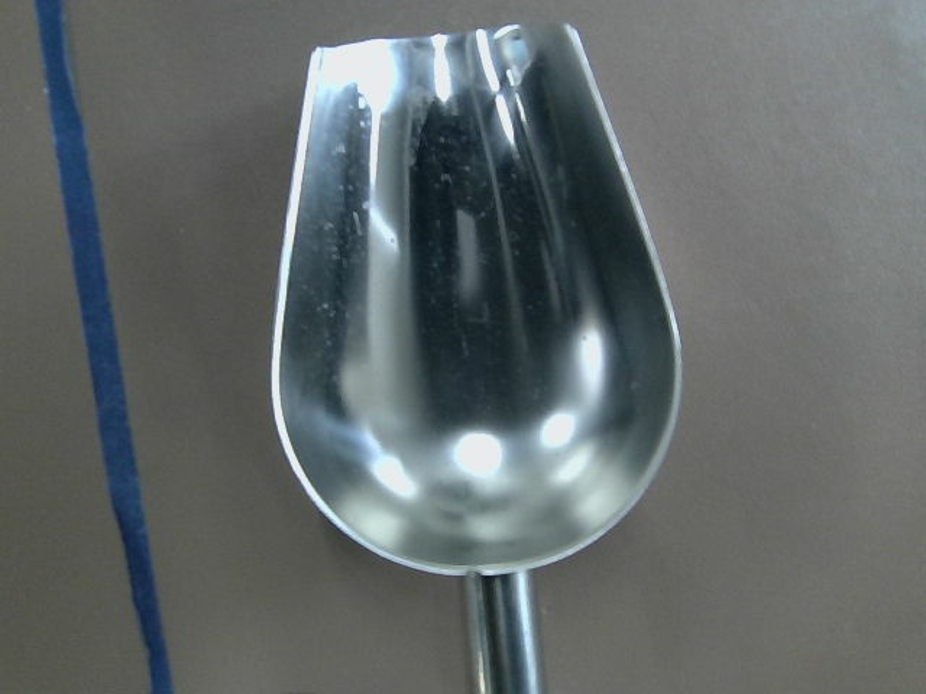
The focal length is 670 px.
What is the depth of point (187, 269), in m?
0.204
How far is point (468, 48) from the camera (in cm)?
19.5
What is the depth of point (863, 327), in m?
0.202
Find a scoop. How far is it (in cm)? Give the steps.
Position in the image: (489, 208)
Endpoints: (476, 31), (476, 658)
Size in pixels = 658 - 31 = 627 px
Real size: about 18.9 cm
Distance = focal length * real size / size in pixels = 670 * 18.9 / 627 = 20.2 cm
